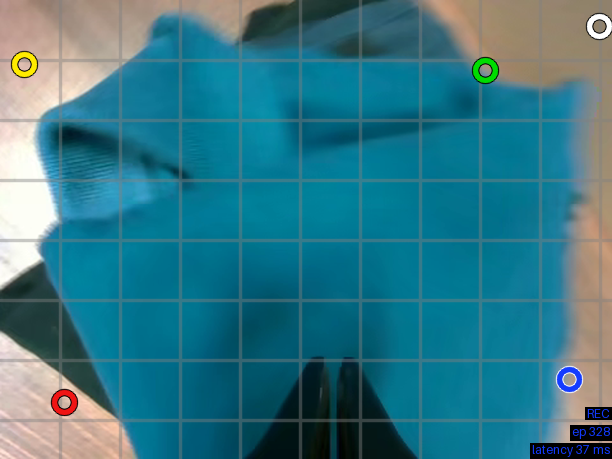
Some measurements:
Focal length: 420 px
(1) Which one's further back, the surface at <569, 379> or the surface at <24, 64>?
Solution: the surface at <569, 379>
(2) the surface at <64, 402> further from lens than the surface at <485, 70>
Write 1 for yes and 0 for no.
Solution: 0
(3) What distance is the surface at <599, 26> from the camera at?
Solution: around 0.277 metres
